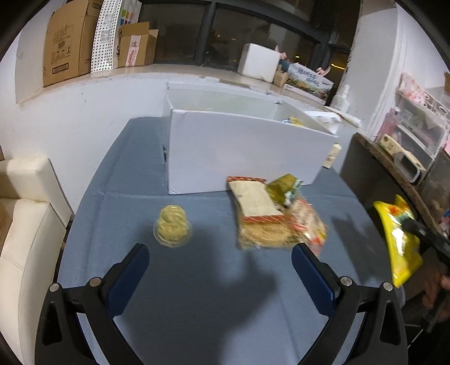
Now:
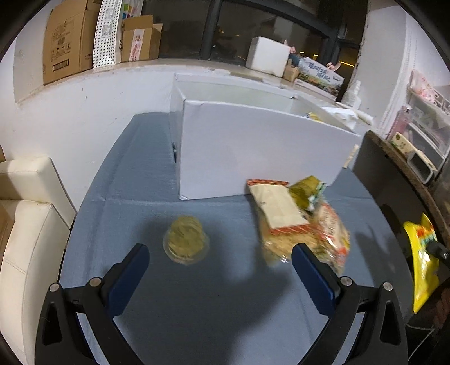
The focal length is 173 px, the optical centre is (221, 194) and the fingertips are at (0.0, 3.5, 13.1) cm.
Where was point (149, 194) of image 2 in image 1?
[142, 190]
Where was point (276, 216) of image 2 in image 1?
[251, 208]
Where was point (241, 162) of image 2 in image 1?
[223, 163]
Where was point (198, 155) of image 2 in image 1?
[184, 156]
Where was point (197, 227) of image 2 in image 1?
[182, 216]
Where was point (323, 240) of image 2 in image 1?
[297, 230]
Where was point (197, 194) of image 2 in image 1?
[184, 189]
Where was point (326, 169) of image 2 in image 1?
[305, 169]
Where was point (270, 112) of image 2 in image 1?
[252, 118]
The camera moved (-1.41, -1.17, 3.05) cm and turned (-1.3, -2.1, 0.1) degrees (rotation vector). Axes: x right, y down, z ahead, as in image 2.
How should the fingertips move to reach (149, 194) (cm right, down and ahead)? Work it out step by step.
In image 1: (142, 190)
Lens distortion: small
Without the rotation = (142, 190) rotated by (1.3, 2.1, -0.1) degrees = (149, 186)
Disparity in y = 186 − 194 = -8 px, too small to triangulate
Depth ≈ 20.3 cm
Right of the camera ≈ -9.0 cm
Down from the camera ≈ 0.1 cm
Offset = (right, down, depth) − fingertips = (-9.0, 0.1, 20.3) − (0.0, 3.5, 13.1) = (-9.0, -3.4, 7.2) cm
Is that point where the fingertips would close? no
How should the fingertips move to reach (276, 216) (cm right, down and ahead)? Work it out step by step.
In image 1: (251, 208)
Lens distortion: too large to triangulate
Depth ≈ 17.1 cm
Right of the camera ≈ 5.6 cm
Down from the camera ≈ 2.3 cm
Offset = (right, down, depth) − fingertips = (5.6, 2.3, 17.1) − (0.0, 3.5, 13.1) = (5.6, -1.2, 4.0) cm
Is that point where the fingertips would close? no
